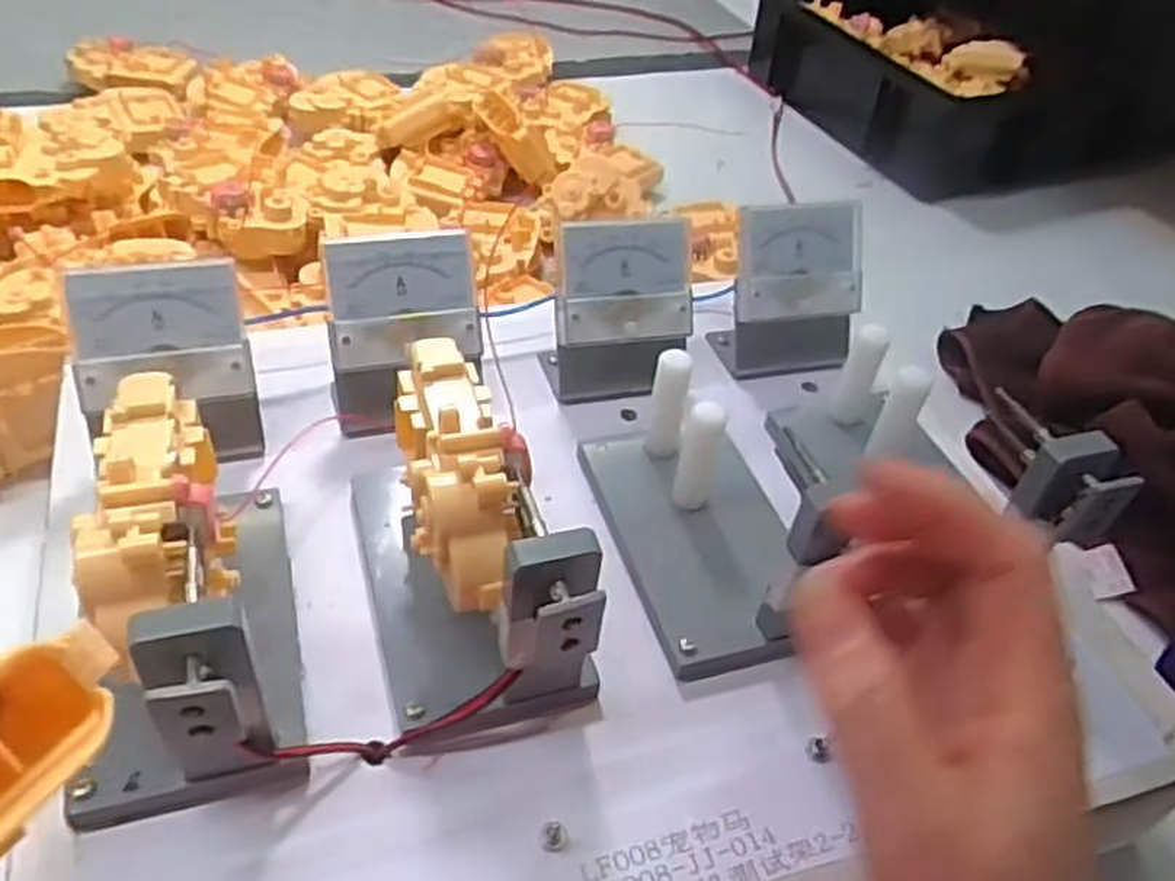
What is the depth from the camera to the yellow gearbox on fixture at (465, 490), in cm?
30.1
